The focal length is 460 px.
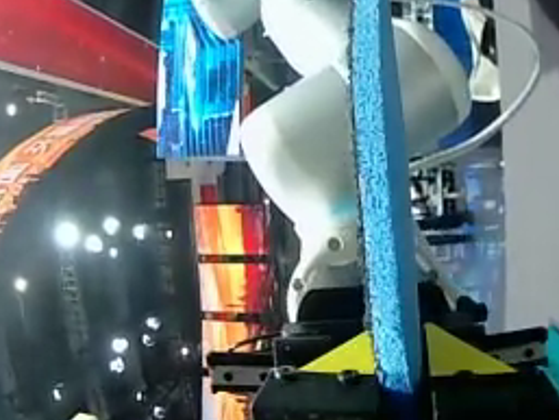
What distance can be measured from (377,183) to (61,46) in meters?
5.123

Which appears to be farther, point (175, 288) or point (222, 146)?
point (175, 288)

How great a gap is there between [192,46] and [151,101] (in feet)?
12.614

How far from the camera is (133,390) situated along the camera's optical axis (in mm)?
5948

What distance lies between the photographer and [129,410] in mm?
5769

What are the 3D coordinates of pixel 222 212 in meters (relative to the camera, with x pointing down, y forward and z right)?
(0.040, 6.634, -0.823)

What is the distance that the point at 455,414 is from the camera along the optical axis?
0.070 meters

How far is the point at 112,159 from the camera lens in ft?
18.421

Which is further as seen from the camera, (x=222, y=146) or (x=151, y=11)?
(x=151, y=11)

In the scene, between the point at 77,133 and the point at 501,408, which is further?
the point at 77,133

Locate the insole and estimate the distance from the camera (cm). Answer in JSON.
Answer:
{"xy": [379, 183], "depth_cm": 8.5}

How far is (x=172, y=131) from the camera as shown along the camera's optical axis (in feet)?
7.739

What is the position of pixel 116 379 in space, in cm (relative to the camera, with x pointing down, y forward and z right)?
(223.6, 565.4, -232.2)

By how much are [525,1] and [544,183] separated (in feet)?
0.992

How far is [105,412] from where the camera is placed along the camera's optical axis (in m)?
5.332

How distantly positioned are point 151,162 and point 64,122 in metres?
1.728

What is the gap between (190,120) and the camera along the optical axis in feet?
7.688

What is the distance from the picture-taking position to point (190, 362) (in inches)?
268.99
